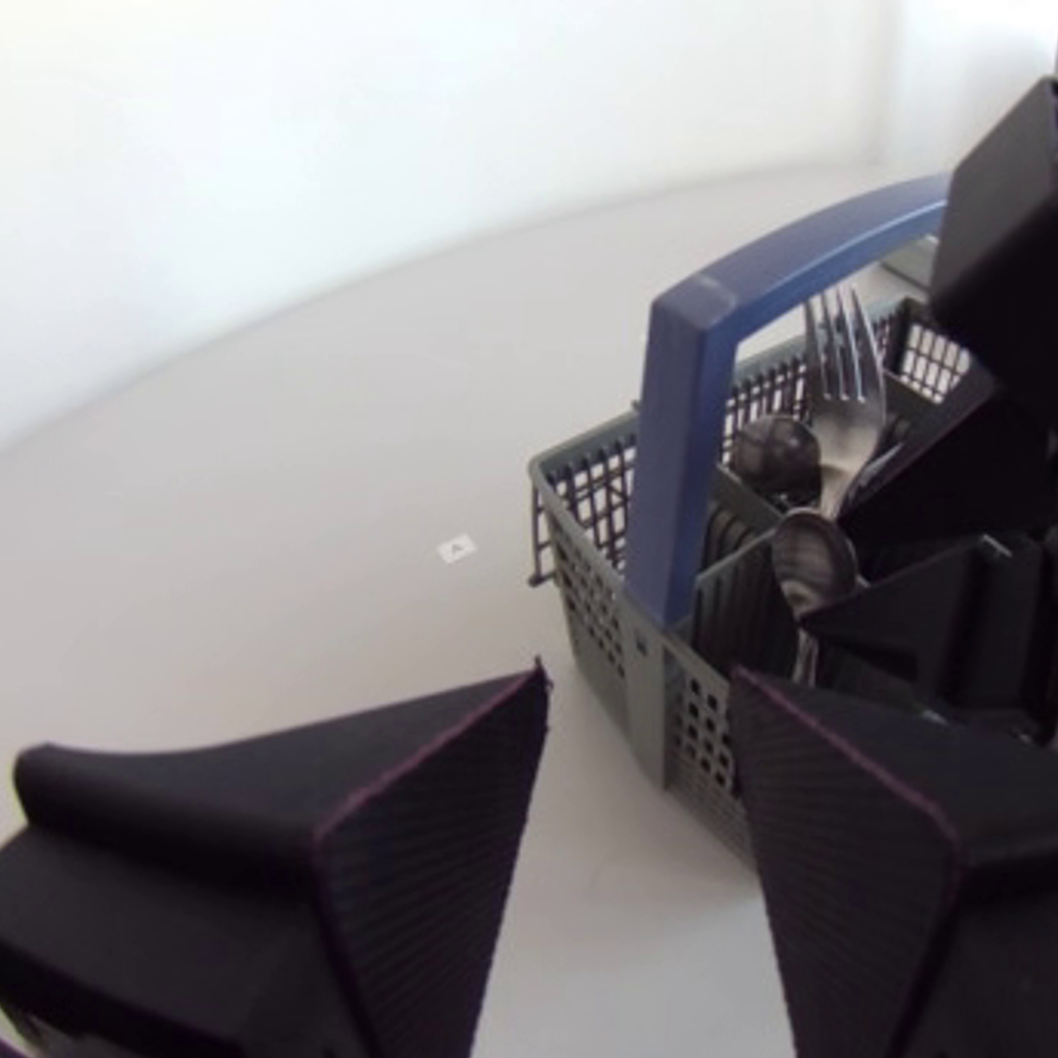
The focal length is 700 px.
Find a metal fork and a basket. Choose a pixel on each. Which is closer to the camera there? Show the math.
Metal fork: at (844, 385), depth ≈ 20.9 cm
Basket: at (681, 619), depth ≈ 18.3 cm
Comparison: 18.3 < 20.9
Answer: basket
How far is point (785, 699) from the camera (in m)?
0.087
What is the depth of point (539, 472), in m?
0.232
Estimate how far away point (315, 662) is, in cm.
31.3
